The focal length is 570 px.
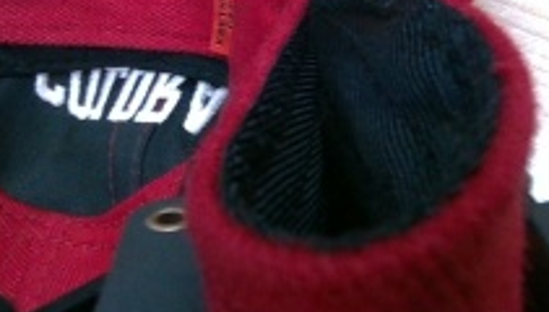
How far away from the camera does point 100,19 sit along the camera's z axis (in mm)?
137

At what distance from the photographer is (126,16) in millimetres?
138

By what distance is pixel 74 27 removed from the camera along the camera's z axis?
0.451 ft

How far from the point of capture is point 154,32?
139 mm

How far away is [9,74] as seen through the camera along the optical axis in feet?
0.48

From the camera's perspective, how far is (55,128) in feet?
0.48
